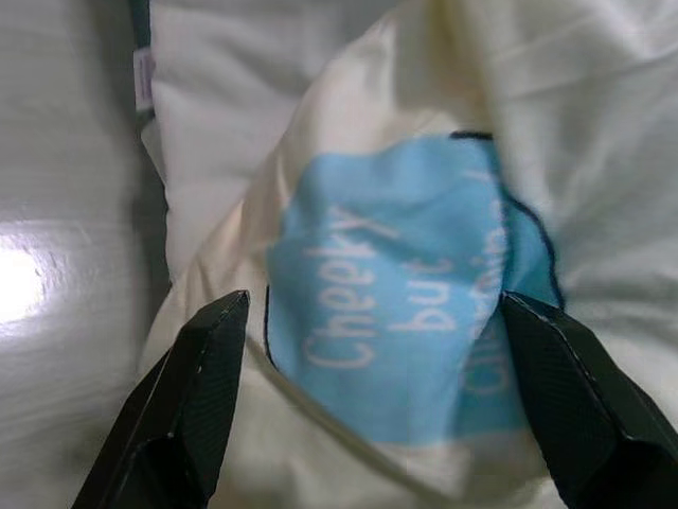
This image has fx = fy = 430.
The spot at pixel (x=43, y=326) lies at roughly 44.6 cm from the camera.
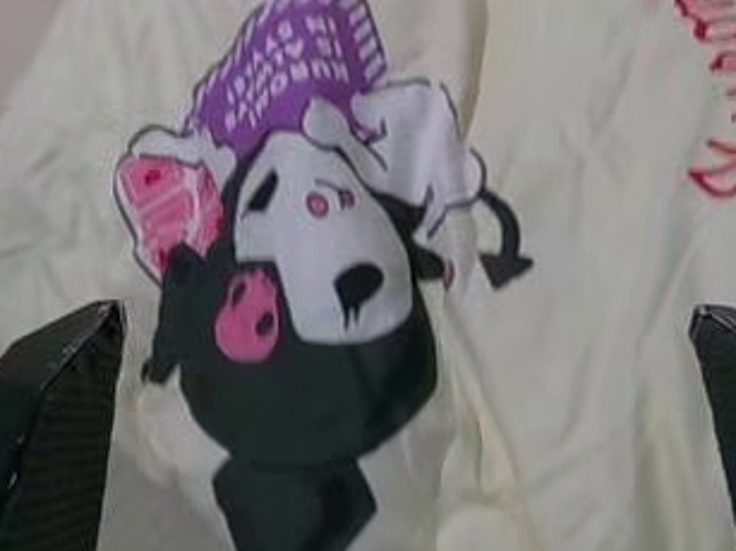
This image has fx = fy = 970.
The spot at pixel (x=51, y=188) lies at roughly 54.5 cm from the camera.
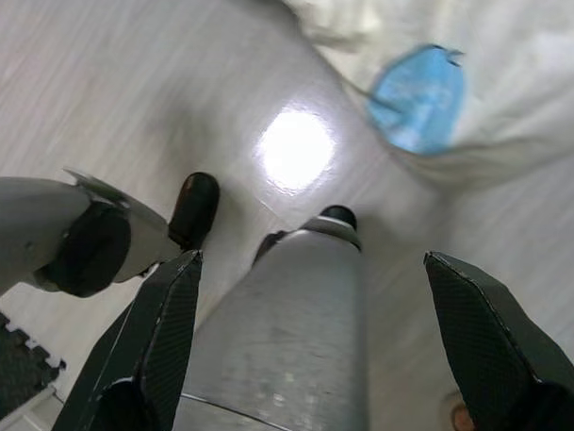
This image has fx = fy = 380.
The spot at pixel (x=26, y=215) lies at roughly 25.7 cm from the camera.
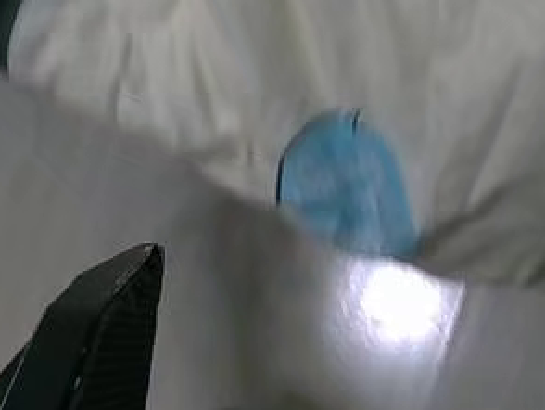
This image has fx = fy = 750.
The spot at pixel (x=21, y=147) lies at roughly 89.8 cm from the camera.
